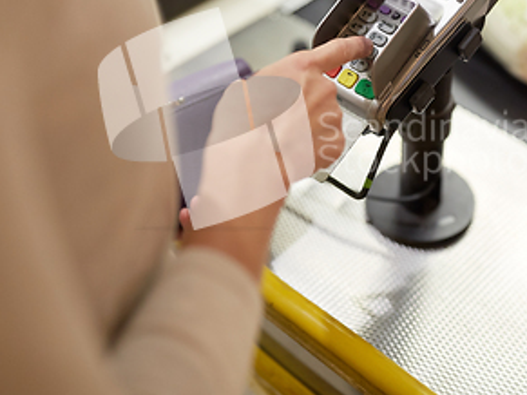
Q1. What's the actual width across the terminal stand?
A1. 7 cm

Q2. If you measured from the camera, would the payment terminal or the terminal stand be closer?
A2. the payment terminal

